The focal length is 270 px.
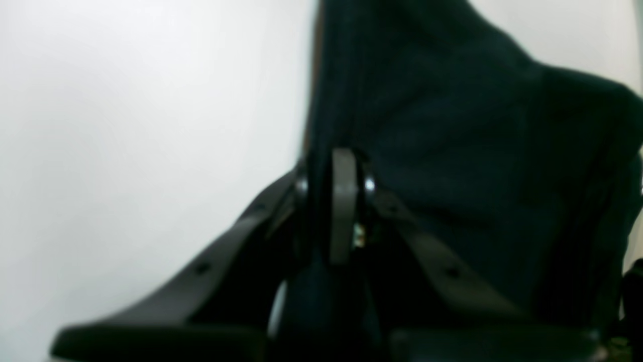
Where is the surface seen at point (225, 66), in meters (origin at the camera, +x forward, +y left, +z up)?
(0.109, 0.041, 0.047)

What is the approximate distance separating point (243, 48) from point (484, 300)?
0.12 m

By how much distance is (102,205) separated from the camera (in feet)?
0.30

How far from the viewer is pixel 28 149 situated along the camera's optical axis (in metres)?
0.08

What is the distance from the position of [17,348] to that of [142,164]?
2.72 inches

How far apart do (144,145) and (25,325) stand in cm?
6.8

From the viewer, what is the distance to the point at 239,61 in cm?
11.2

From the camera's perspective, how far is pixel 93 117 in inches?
3.52

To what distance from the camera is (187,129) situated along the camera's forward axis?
10.2cm

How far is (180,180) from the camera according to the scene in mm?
102

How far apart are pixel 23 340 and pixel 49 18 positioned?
0.336 ft

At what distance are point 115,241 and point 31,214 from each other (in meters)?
0.02

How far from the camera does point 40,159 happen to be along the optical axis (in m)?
0.08

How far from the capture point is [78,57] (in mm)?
87

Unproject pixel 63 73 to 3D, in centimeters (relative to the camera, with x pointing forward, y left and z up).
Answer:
(8.5, 8.4, 3.5)

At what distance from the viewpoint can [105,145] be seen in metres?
0.09

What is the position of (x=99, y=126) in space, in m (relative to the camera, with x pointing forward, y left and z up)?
(0.090, 0.076, 0.019)

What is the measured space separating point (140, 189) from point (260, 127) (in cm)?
5.0
